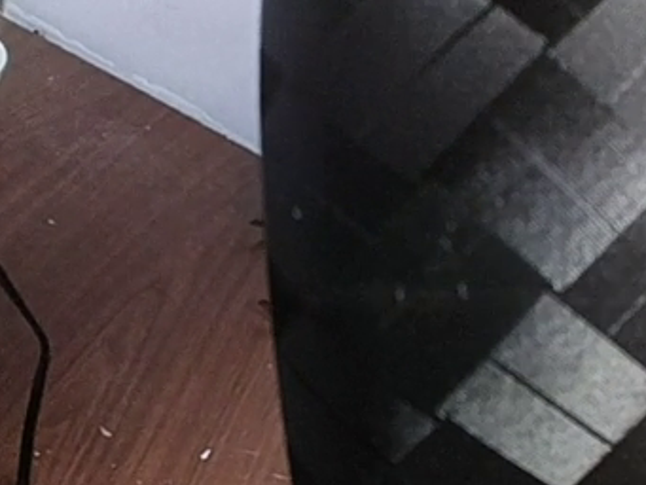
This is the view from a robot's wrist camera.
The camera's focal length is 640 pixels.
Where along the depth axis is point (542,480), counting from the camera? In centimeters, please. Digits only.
7.1
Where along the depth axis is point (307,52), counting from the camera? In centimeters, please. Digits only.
7.1
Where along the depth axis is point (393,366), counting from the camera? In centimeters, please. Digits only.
7.1
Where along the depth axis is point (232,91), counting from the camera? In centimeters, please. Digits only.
74.3
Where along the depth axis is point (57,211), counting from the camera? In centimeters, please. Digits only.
51.0
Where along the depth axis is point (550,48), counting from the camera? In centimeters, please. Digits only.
6.3
